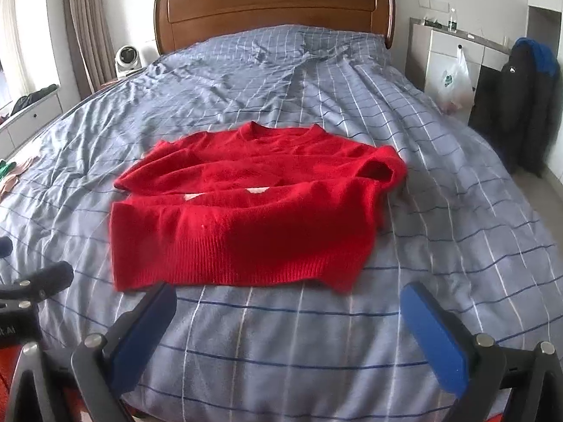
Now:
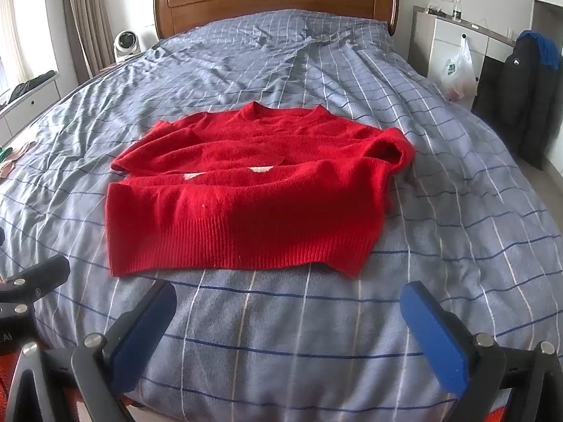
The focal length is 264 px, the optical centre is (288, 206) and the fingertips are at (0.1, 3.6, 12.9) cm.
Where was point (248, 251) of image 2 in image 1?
[245, 268]
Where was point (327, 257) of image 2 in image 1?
[320, 274]
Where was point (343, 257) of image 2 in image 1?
[335, 273]
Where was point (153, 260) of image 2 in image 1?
[155, 276]
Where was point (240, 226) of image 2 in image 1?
[238, 245]
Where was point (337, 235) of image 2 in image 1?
[330, 253]
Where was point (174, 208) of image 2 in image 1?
[174, 228]
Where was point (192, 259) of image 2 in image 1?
[192, 276]
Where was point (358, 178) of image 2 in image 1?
[350, 198]
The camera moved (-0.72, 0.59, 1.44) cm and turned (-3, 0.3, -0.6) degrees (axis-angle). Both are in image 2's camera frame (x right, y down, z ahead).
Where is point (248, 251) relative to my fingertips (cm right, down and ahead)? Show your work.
Same point in image 1: (245, 268)
Lens distortion: small
With the camera's turn undone = (245, 268) rotated by (3, -0.3, 0.6) degrees = (243, 253)
Shift in x = 243 - 248 = -5 px, too small to triangulate
Depth by eye ~ 24.3 cm
Right of the camera = (x - centre x) * depth / focal length = (248 - 288) * 24.3 / 264 = -3.7 cm
Down from the camera = (y - centre y) * depth / focal length = (251 - 206) * 24.3 / 264 = 4.1 cm
Offset = (right, down, depth) - fingertips = (-3.7, 4.1, 24.3) - (0.1, 3.6, 12.9) = (-3.8, 0.5, 11.4) cm
Would closing now pinch that exact spot? no
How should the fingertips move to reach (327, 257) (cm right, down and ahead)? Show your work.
Same point in image 1: (320, 274)
Lens distortion: small
With the camera's turn undone = (320, 274) rotated by (3, -0.3, 0.6) degrees = (318, 260)
Shift in x = 318 - 327 = -9 px, too small to triangulate
Depth by eye ~ 23.7 cm
Right of the camera = (x - centre x) * depth / focal length = (327 - 288) * 23.7 / 264 = 3.5 cm
Down from the camera = (y - centre y) * depth / focal length = (257 - 206) * 23.7 / 264 = 4.6 cm
Offset = (right, down, depth) - fingertips = (3.5, 4.6, 23.7) - (0.1, 3.6, 12.9) = (3.4, 1.0, 10.8) cm
Would closing now pinch that exact spot? no
